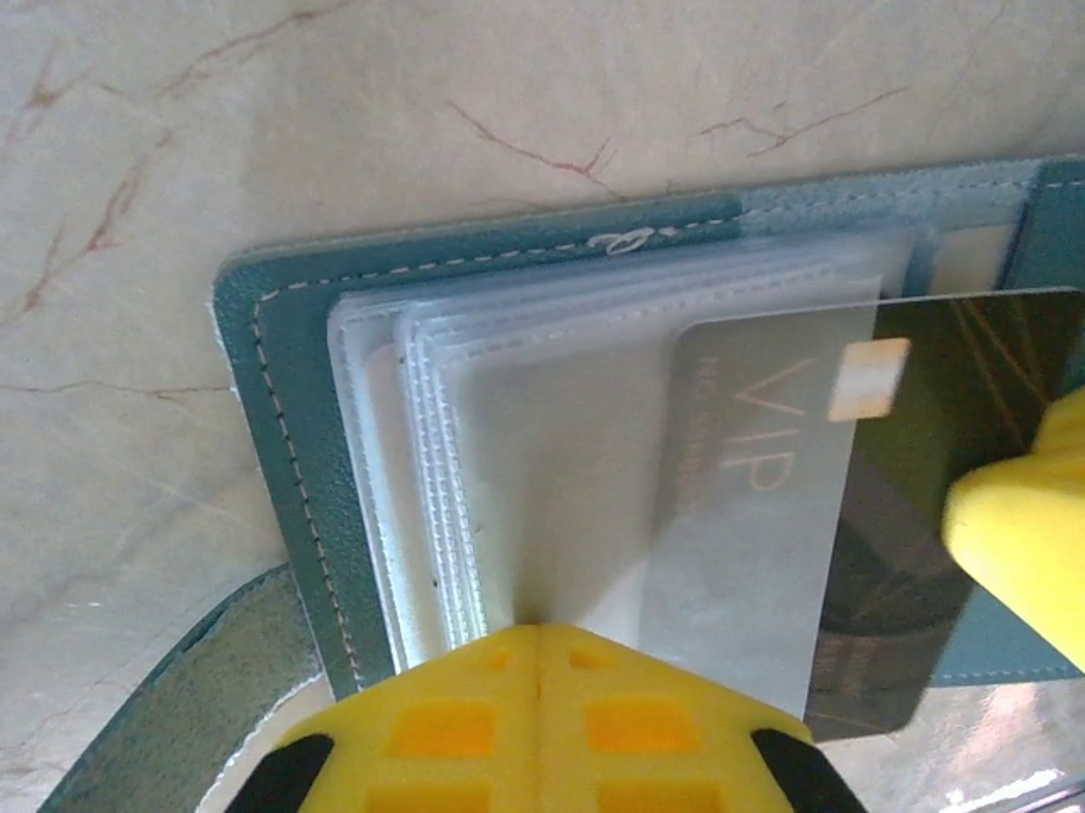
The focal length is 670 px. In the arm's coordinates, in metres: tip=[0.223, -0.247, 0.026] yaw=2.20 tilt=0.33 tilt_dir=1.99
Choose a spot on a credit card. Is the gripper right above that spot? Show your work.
Credit card: at (763, 492)
Going straight down, the gripper lands at: (512, 598)
Error right in the picture ≈ 0.031 m
Error up in the picture ≈ 0.023 m
Picture right, in the arm's axes = (cos(yaw), sin(yaw)) = (cos(2.20), sin(2.20)) = (-0.589, 0.808)
Picture up, in the arm's axes = (-sin(yaw), cos(yaw)) = (-0.808, -0.589)
Move = error right × picture right + error up × picture up = 0.031 × (-0.589, 0.808) + 0.023 × (-0.808, -0.589) = (-0.037, 0.012) m
New position = tip + move = (0.223, -0.247) + (-0.037, 0.012) = (0.186, -0.235) m
Distance to move = √((-0.037)² + 0.012²) = 0.039 m
Lined up (within 0.02 m)? 0.039 ≥ 0.02, so no
